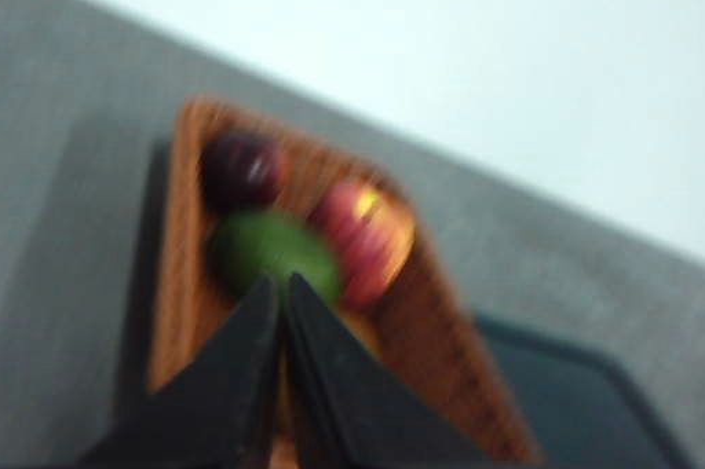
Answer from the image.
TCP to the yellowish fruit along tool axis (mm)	204
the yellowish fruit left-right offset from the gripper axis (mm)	7 left
